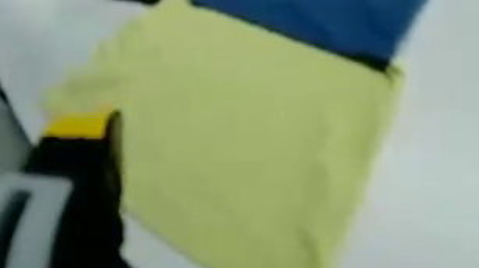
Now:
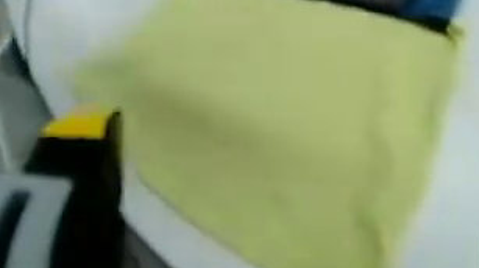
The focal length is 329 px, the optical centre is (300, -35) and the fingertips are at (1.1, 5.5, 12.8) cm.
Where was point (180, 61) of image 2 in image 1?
[144, 82]
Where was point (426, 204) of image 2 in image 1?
[359, 225]
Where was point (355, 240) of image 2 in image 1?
[294, 252]
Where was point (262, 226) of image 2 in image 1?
[213, 235]
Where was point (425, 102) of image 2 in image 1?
[362, 135]
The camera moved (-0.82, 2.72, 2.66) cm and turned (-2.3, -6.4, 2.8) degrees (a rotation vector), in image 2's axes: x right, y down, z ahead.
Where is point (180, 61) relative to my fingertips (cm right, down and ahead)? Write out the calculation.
Same point in image 1: (144, 82)
Lens distortion: too large to triangulate
Estimated depth: about 31.5 cm
Right of the camera: about -12.5 cm
Down from the camera: about 10.0 cm
Offset = (right, down, depth) - fingertips = (-12.5, 10.0, 31.5) - (1.1, 5.5, 12.8) = (-13.6, 4.5, 18.7) cm
Between the fingers? no
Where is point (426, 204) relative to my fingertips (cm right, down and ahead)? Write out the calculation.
Same point in image 1: (359, 225)
Lens distortion: too large to triangulate
Estimated depth: about 15.4 cm
Right of the camera: about 7.9 cm
Down from the camera: about 15.0 cm
Offset = (right, down, depth) - fingertips = (7.9, 15.0, 15.4) - (1.1, 5.5, 12.8) = (6.8, 9.5, 2.6) cm
Between the fingers? no
